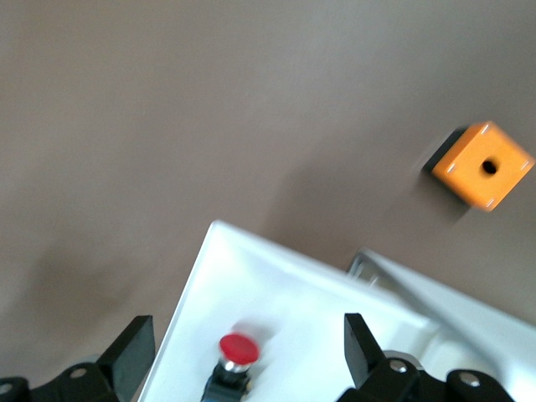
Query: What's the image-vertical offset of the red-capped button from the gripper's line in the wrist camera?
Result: 8.6 cm down in the wrist view.
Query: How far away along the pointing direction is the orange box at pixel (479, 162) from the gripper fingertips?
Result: Roughly 22.3 cm ahead of the tips.
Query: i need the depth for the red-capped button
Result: 28.8 cm, roughly.
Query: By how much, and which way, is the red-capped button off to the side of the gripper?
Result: Roughly 1.6 cm left for the red-capped button.
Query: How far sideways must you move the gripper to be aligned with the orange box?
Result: Probably 26.0 cm right.
